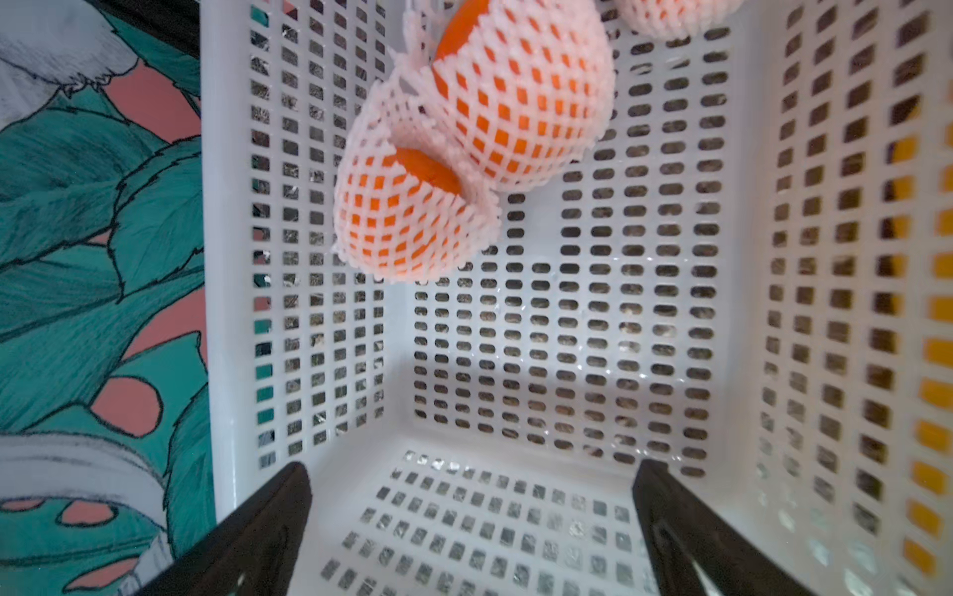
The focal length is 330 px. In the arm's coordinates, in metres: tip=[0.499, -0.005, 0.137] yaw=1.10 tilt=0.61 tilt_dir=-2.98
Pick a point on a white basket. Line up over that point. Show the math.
White basket: pixel (693, 286)
Going straight down, the gripper lands at: (540, 381)
Error right in the picture ≈ 0.077 m
Error up in the picture ≈ 0.052 m
Picture right, in the arm's axes = (cos(yaw), sin(yaw)) = (cos(1.10), sin(1.10)) = (0.454, 0.891)
Picture up, in the arm's axes = (-sin(yaw), cos(yaw)) = (-0.891, 0.454)
Move = error right · picture right + error up · picture up = 0.077 · (0.454, 0.891) + 0.052 · (-0.891, 0.454) = (-0.011, 0.092) m
Target = tip + move = (0.499, -0.005) + (-0.011, 0.092) = (0.488, 0.087) m
Length of the move = √((-0.011)² + 0.092²) = 0.093 m
Lined up to begin with (within 0.02 m)? 0.093 ≥ 0.02, so no
